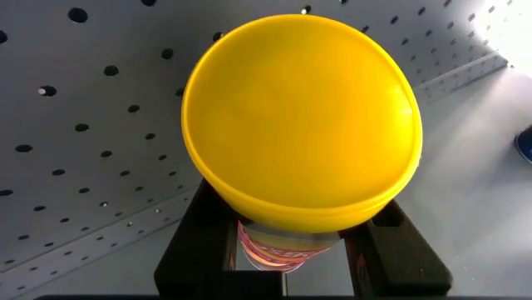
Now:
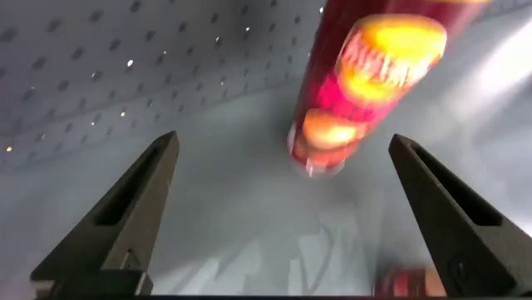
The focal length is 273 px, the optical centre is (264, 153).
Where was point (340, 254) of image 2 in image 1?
out of view
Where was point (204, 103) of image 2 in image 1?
[141, 233]
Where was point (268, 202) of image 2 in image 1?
out of view
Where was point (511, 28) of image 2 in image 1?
[468, 104]
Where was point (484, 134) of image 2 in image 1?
[462, 236]
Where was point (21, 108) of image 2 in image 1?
out of view
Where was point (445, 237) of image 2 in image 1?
on the gripper
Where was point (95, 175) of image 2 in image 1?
out of view
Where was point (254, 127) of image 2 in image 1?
hidden
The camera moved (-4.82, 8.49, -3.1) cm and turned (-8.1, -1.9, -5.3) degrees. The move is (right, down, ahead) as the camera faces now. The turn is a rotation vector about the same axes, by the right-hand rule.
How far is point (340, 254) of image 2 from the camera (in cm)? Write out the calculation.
In image 1: out of view, so can't triangulate
Depth ≈ 25.1 cm
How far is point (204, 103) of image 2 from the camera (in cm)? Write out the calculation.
In image 1: (141, 233)
Lens distortion: small
With the camera's turn undone = (141, 233) rotated by (8.1, 1.9, 5.3) degrees = (150, 181)
Parallax in y = 181 - 103 = 78 px
Pixels from centre = 181 - 153 = 28 px
Depth = (focal length · move down - pixels from centre · move ahead) / parallax = (273 · 8.49 - 28 · (-3.1)) / 78 = (2317.77 - (-86.8)) / 78 = 2404.57 / 78 = 30.8 cm
